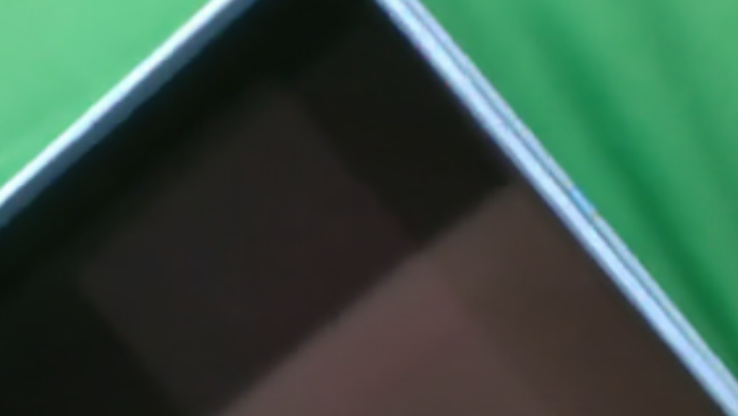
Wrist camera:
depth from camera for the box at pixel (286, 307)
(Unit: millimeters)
290

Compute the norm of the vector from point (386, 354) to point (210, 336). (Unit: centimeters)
4.4

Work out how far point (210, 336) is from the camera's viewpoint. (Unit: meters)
0.292

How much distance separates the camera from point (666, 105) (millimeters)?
286

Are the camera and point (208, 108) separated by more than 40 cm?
No

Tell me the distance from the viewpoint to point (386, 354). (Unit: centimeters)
28.8

